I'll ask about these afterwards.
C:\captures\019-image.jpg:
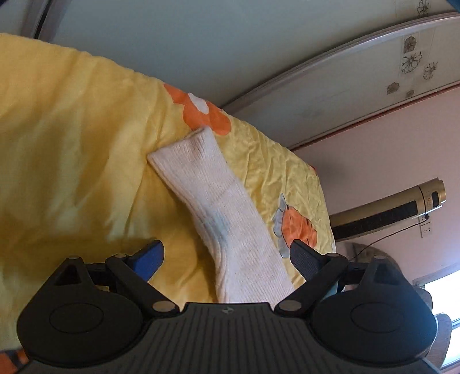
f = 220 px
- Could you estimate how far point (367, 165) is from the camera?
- about 1.146 m
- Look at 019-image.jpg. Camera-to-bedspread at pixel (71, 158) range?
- about 0.103 m
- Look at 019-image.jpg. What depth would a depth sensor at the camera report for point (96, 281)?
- about 0.081 m
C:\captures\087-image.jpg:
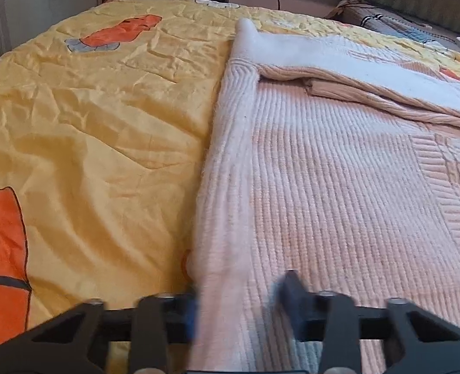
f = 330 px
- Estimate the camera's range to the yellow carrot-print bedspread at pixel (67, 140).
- about 0.227 m
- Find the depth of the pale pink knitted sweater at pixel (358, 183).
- about 0.215 m
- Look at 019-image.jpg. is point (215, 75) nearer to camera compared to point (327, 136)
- yes
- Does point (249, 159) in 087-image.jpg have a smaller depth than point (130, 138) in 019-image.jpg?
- no
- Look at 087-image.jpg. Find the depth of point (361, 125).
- about 0.277 m
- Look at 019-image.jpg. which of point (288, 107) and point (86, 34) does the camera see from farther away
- point (288, 107)
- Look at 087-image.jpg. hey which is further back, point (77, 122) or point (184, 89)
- point (184, 89)
